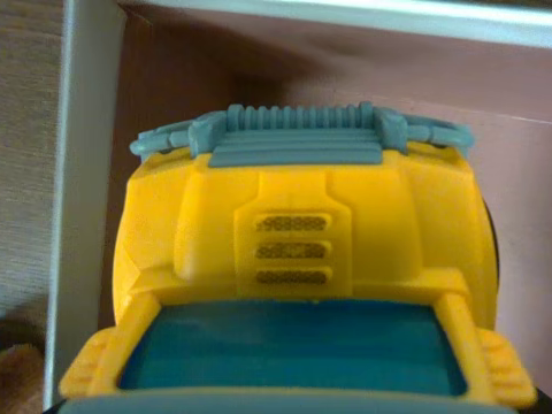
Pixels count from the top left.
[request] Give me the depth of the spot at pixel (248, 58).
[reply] 118 mm
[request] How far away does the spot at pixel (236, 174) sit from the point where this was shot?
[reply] 71 mm
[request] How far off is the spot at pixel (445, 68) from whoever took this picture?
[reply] 90 mm
